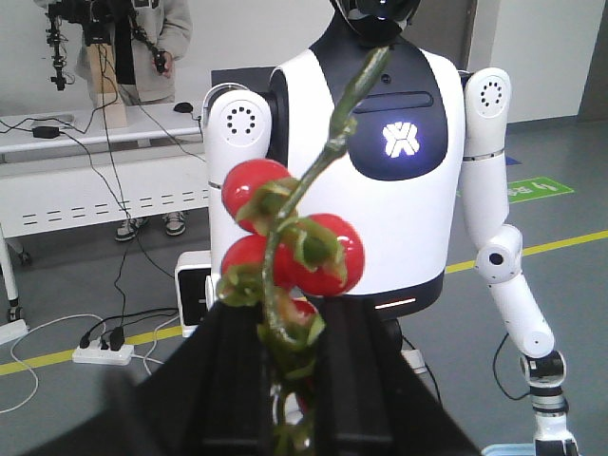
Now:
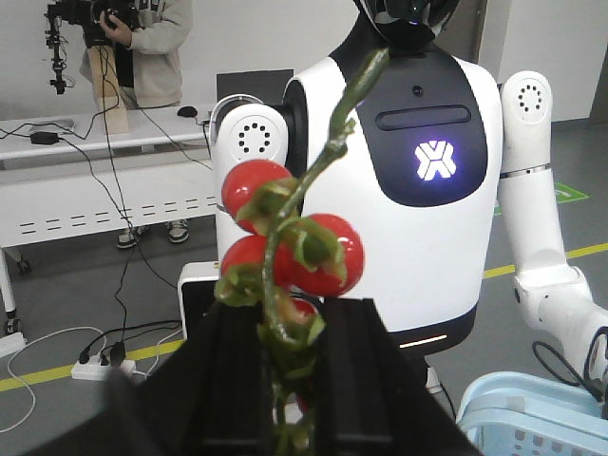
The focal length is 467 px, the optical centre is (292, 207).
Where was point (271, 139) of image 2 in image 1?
[256, 121]
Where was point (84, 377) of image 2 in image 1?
[84, 361]
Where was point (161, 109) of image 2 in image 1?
[159, 105]
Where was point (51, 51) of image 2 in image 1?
[52, 49]
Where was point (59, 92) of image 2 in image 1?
[59, 89]
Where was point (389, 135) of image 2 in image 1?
[360, 117]
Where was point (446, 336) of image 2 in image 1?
[415, 300]
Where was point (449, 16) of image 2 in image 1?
[413, 12]
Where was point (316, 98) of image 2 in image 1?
[297, 87]
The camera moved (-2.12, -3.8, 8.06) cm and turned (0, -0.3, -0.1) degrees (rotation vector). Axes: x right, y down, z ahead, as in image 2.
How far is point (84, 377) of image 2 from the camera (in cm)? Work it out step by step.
In image 1: (84, 361)
Lens distortion: small
With the camera's turn undone = (84, 361) rotated by (0, 0.3, 0.1) degrees = (87, 360)
Shift in y = 360 - 377 = -17 px
Pixels from centre = 360 - 207 = 153 px
Depth = (focal length * move down - pixels from centre * move ahead) / shift = (467 * (-3.8) - 153 * 8.06) / (-17) = (-1774.6 - 1233.18) / (-17) = -3007.78 / (-17) = 176.9 cm
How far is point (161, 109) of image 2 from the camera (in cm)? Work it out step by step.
In image 1: (159, 105)
Lens distortion: small
With the camera's turn undone = (159, 105) rotated by (0, 0.3, 0.1) degrees = (162, 105)
Shift in y = 105 - 109 = -4 px, too small to triangulate
Depth ≈ 228.8 cm
